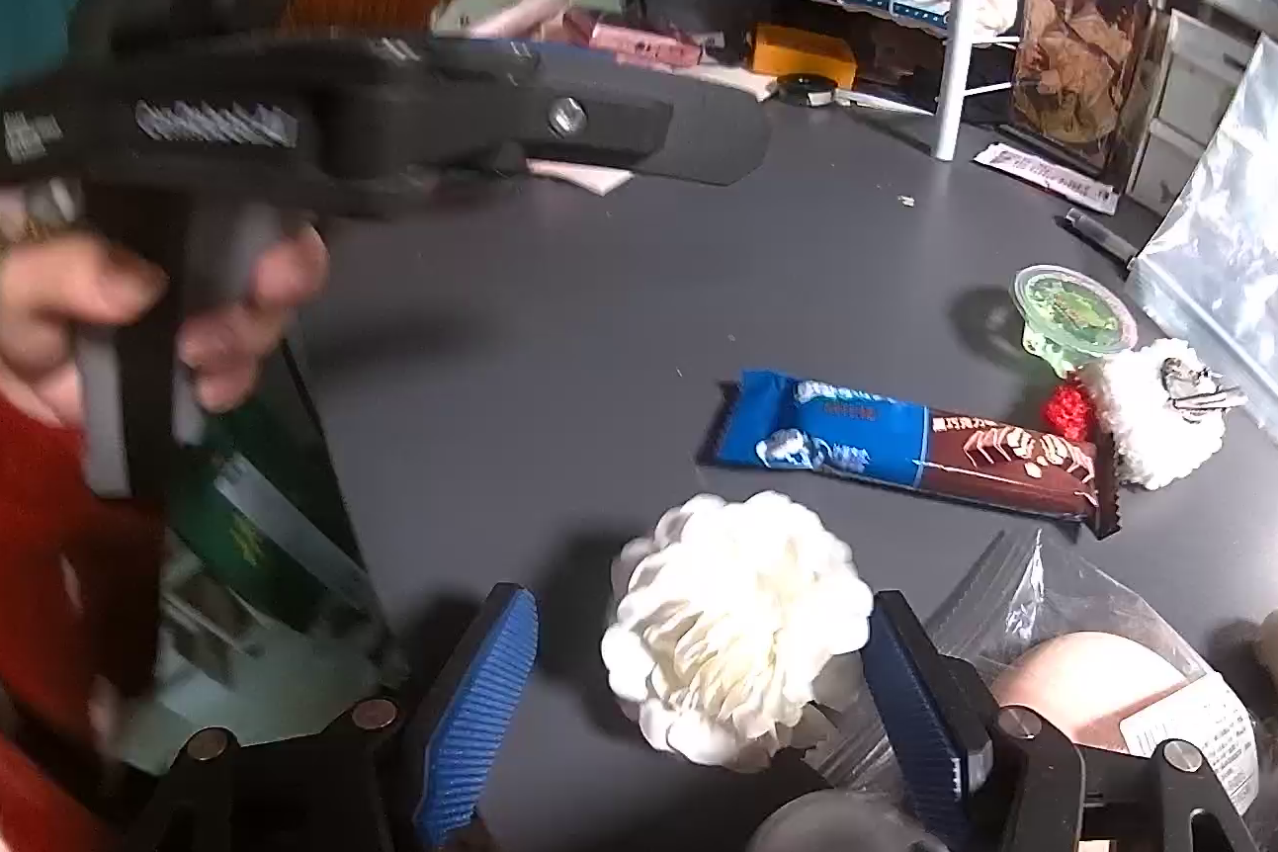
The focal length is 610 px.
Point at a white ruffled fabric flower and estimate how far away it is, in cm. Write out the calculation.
Position in the image: (743, 609)
Endpoints: (615, 608), (859, 647)
Apparent span = √((859 − 615)² + (647 − 608)²) = 247 px
Real span ≈ 4.5 cm
Distance = focal length × real span ÷ apparent span = 610 × 4.5 ÷ 247 = 11.1 cm
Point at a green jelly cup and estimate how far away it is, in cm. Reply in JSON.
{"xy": [1073, 323], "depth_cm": 17.3}
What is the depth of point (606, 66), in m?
0.076
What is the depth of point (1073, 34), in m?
0.246
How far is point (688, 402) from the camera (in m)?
0.179
